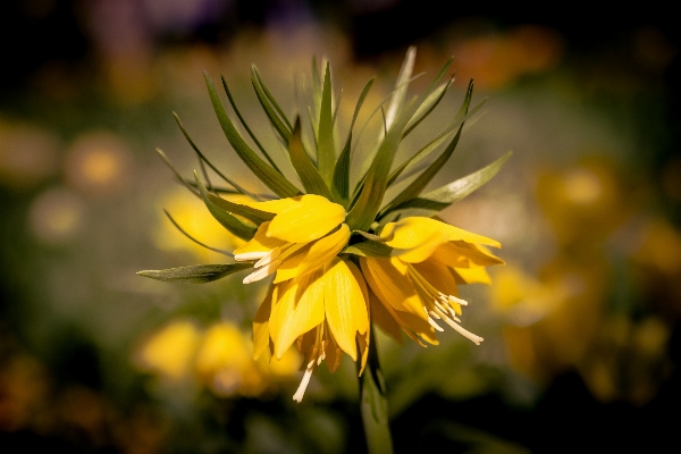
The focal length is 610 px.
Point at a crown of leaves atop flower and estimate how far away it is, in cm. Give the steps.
Location: (333, 164)
Edge pixels: (169, 215), (510, 153)
Apparent size = √((510 − 169)² + (215 − 153)²) = 347 px
True size ≈ 16.6 cm
Depth = focal length × true size ÷ apparent size = 610 × 16.6 ÷ 347 = 29.2 cm
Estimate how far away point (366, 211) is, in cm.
28.1
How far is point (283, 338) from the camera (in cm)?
26.7
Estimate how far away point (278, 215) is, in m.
0.27
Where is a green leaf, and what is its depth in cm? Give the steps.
Location: (431, 168)
Edge pixels: (379, 218), (472, 81)
Apparent size = √((472 − 379)² + (218 − 81)²) = 166 px
True size ≈ 8.0 cm
Depth = focal length × true size ÷ apparent size = 610 × 8.0 ÷ 166 = 29.4 cm
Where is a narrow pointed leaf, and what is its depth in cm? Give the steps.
Location: (378, 175)
Edge pixels: (355, 229), (412, 101)
Apparent size = √((412 − 355)² + (229 − 101)²) = 140 px
True size ≈ 6.2 cm
Depth = focal length × true size ÷ apparent size = 610 × 6.2 ÷ 140 = 27.0 cm
